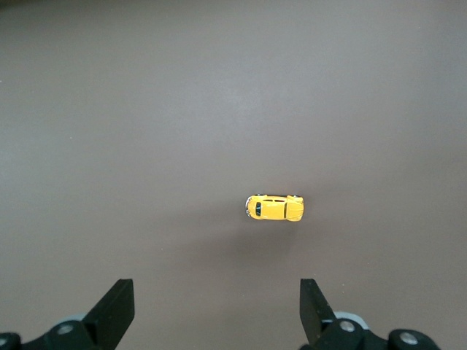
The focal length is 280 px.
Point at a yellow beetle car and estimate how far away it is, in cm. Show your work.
Location: (261, 207)
Edges: (246, 206), (303, 208)
Size in the image = sqrt((303 - 246)^2 + (208 - 206)^2) = 57 px
True size ≈ 10.9 cm
Depth = focal length * true size / size in the image = 280 * 10.9 / 57 = 53.5 cm
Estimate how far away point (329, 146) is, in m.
0.541
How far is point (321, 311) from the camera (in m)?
0.116
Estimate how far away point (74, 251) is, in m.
0.584
